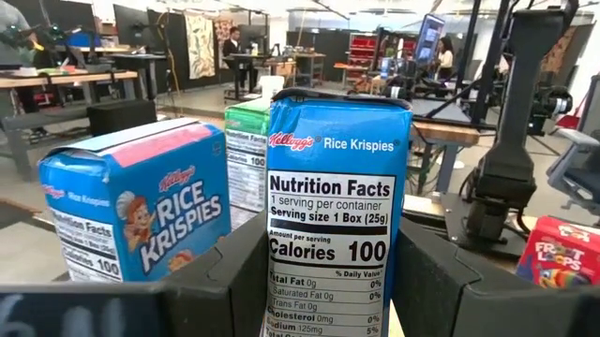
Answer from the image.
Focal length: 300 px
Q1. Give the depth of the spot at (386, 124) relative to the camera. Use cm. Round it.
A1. The spot at (386, 124) is at a depth of 8 cm.

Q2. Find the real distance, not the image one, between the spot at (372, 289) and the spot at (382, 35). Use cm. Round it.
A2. A straight line from the spot at (372, 289) to the spot at (382, 35) would be 364 cm long.

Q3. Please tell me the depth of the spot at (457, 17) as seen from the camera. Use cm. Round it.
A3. In this image, the depth of the spot at (457, 17) is roughly 440 cm.

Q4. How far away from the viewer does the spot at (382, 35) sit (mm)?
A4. From the lens, the spot at (382, 35) is about 3282 mm away.

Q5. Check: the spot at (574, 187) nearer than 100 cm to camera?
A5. nope

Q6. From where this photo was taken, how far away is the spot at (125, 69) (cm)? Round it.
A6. The spot at (125, 69) has a depth from the camera of 324 cm.

